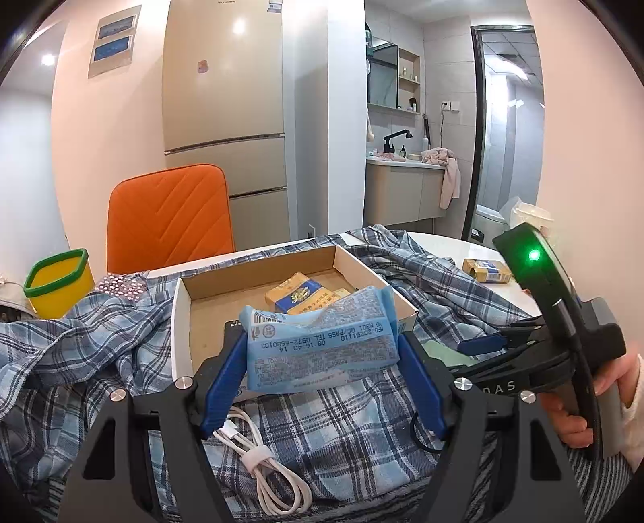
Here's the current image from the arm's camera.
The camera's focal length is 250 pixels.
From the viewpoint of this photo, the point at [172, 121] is 72.6 cm away.
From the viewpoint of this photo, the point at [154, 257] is 48.1 cm away.
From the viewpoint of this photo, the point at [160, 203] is 45.2 cm away.
